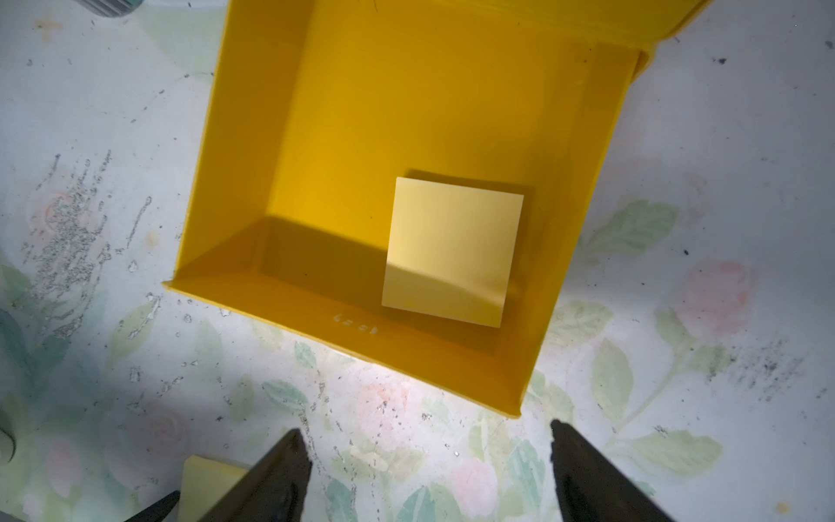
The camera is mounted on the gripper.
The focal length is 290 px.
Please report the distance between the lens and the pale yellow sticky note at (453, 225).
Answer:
18 cm.
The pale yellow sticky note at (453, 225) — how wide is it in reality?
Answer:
8 cm.
